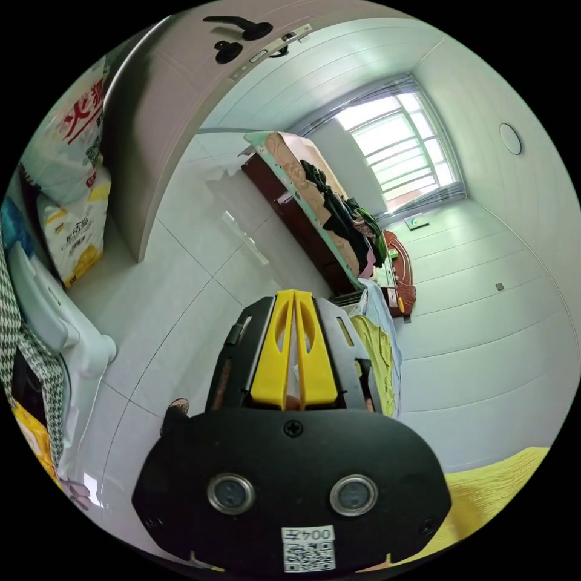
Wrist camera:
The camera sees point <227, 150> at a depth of 2.3 m.
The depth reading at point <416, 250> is 3.8 m.
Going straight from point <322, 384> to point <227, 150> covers 3.7 m.
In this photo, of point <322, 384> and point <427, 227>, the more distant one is point <427, 227>.
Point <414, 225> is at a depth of 4.1 m.
